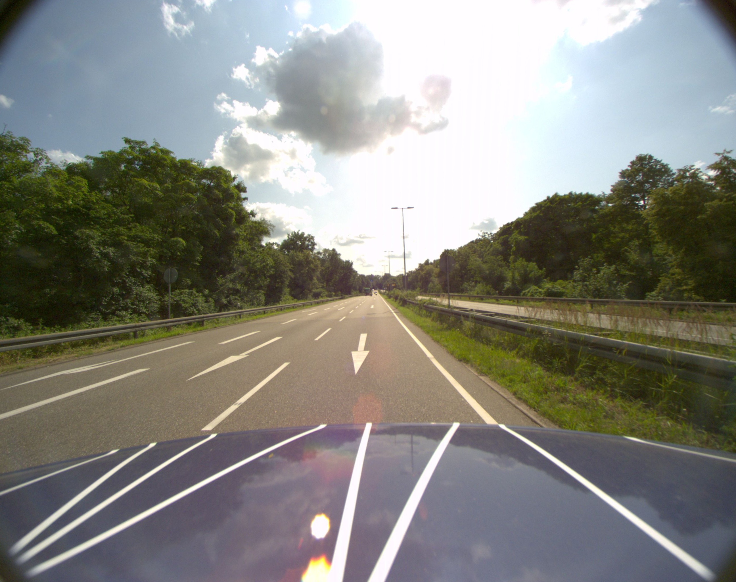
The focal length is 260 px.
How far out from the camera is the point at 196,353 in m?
8.38

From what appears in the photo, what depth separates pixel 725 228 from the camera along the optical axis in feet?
67.3

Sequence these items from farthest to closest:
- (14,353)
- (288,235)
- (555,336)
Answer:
(288,235), (14,353), (555,336)

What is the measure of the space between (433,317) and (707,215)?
1077 inches

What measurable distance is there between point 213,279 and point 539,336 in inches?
1009

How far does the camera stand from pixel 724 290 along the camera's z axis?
1977cm

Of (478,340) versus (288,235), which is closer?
(478,340)

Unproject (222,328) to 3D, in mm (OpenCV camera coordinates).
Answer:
(-8474, 2004, 14921)

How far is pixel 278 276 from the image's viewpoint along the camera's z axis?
34.6 m

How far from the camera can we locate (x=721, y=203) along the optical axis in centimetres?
2036

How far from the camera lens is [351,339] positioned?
9.62 m

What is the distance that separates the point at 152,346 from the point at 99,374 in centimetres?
422

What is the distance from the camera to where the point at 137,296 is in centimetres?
1453

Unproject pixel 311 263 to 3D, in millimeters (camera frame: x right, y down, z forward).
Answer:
(-10151, -5413, 45606)

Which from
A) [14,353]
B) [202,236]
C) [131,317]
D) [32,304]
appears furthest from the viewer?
[202,236]

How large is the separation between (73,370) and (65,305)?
7.59 meters

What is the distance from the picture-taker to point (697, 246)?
78.0 ft

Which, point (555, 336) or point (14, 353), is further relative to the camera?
point (14, 353)

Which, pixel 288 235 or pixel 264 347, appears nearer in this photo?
pixel 264 347

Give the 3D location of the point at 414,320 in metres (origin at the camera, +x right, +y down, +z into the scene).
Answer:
(2.35, 1.38, 13.49)

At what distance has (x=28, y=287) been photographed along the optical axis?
1101 cm

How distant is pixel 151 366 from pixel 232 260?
19908 millimetres

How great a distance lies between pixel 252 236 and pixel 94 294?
21154 millimetres
